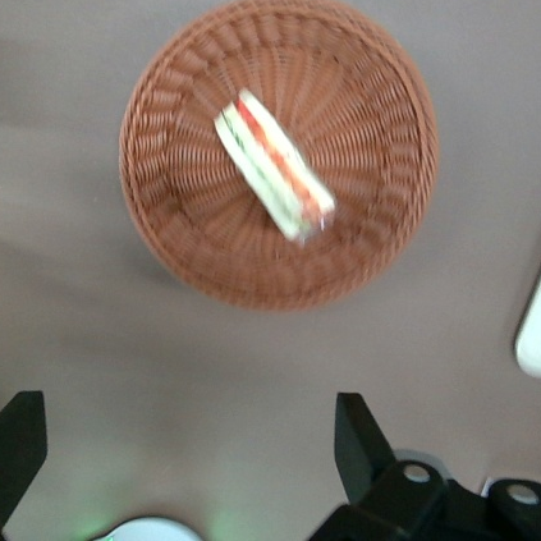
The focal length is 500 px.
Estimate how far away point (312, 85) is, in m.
0.48
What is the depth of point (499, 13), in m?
0.47
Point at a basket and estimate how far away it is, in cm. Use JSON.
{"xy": [202, 247], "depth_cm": 51.9}
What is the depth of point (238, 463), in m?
0.63
